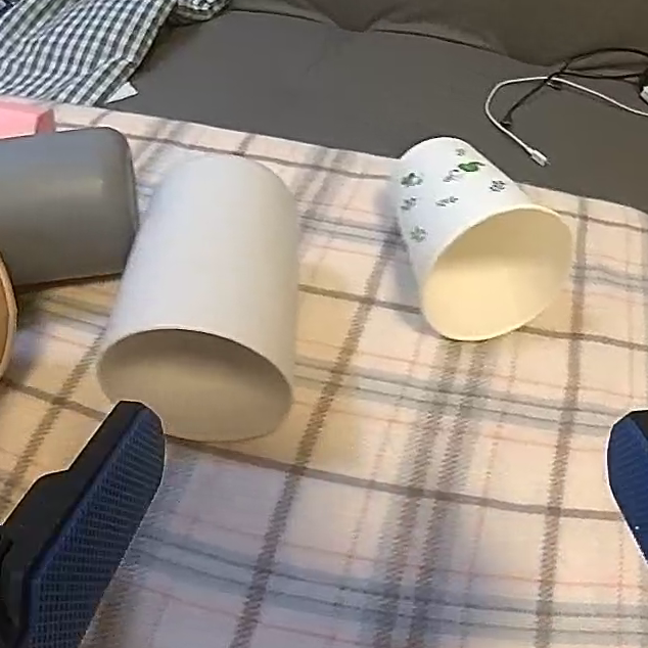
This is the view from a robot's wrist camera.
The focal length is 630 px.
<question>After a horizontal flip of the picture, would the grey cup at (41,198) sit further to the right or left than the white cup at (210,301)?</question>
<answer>right</answer>
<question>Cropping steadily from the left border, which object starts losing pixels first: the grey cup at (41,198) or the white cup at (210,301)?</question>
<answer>the grey cup</answer>
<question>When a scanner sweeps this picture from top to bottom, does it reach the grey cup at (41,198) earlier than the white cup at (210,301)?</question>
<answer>yes</answer>
